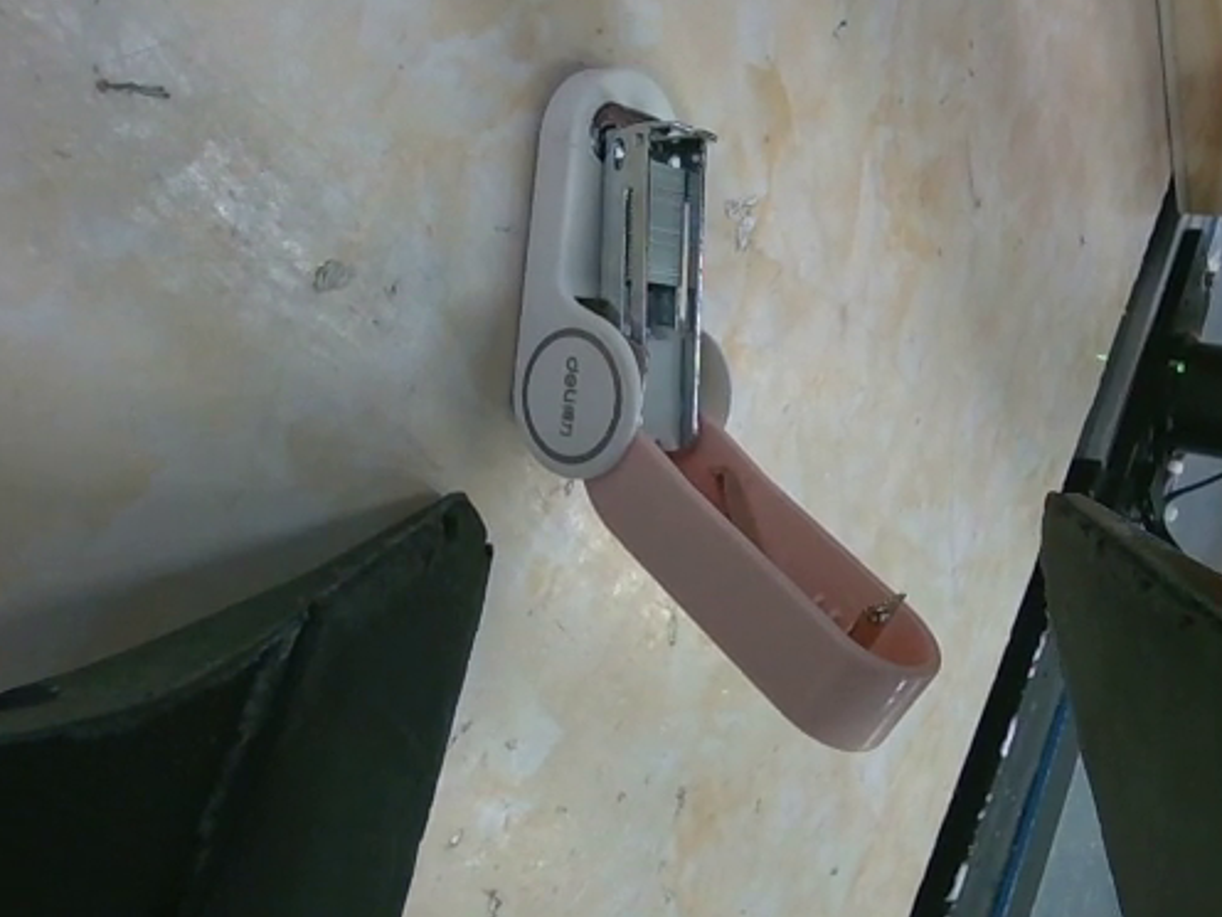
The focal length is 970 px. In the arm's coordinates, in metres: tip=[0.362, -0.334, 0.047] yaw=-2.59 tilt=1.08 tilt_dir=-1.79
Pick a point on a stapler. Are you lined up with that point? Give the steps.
Stapler: pixel (624, 380)
Spot straight below the gripper: (760, 520)
Offset right in the image ≈ -0.014 m
Offset up in the image ≈ 0.023 m
Image right, in the arm's axes = (cos(yaw), sin(yaw)) = (cos(-2.59), sin(-2.59)) = (-0.852, -0.524)
Image up, in the arm's axes = (-sin(yaw), cos(yaw)) = (0.524, -0.852)
Move = offset right × image right + offset up × image up = -0.014 × (-0.852, -0.524) + 0.023 × (0.524, -0.852) = (0.024, -0.012) m
Target = tip + move = (0.362, -0.334) + (0.024, -0.012) = (0.386, -0.346) m
Length of the move = √(0.024² + (-0.012)²) = 0.027 m
Lined up (within 0.02 m)? 0.027 ≥ 0.02, so no
